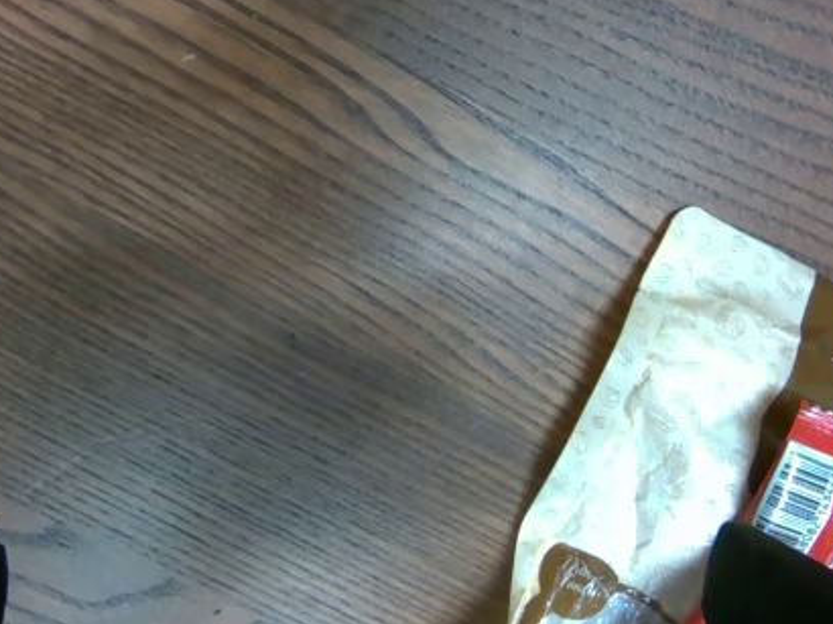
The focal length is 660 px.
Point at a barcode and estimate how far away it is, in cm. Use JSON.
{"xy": [797, 505], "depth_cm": 16.1}
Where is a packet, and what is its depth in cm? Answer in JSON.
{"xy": [746, 338], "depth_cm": 18.6}
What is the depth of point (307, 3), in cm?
16.9
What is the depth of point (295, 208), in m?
0.180
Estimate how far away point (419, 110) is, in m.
0.175
